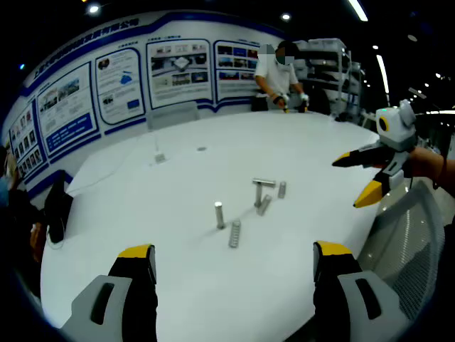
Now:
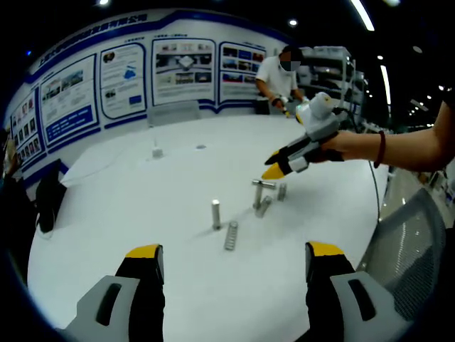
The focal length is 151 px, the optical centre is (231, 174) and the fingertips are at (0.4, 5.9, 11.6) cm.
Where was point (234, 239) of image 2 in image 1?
[238, 237]
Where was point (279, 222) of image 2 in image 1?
[280, 219]
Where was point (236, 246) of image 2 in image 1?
[239, 243]
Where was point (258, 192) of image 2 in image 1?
[258, 191]
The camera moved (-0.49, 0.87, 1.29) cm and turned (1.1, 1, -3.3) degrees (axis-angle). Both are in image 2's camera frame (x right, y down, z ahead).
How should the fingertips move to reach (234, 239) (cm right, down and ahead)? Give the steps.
Same point in image 1: (238, 237)
Lens distortion: small
With the camera's turn undone = (238, 237) rotated by (-1.1, -1, 3.3) degrees = (232, 241)
Disparity in x = 232 - 234 = -2 px, too small to triangulate
Depth by eye ~ 23.3 cm
Right of the camera ~ 0.6 cm
Down from the camera ~ 10.7 cm
Offset = (right, down, depth) - fingertips = (0.6, 10.7, 23.3) - (0.4, 5.9, 11.6) = (0.2, 4.8, 11.7) cm
Between the fingers? no
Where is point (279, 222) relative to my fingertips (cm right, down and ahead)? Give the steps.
Same point in image 1: (280, 219)
Lens distortion: small
With the camera's turn undone = (280, 219) rotated by (-1.1, -1, 3.3) degrees = (275, 225)
Disparity in x = 275 - 279 = -4 px, too small to triangulate
Depth by eye ~ 26.3 cm
Right of the camera ~ 9.0 cm
Down from the camera ~ 9.0 cm
Offset = (right, down, depth) - fingertips = (9.0, 9.0, 26.3) - (0.4, 5.9, 11.6) = (8.6, 3.1, 14.7) cm
Between the fingers? no
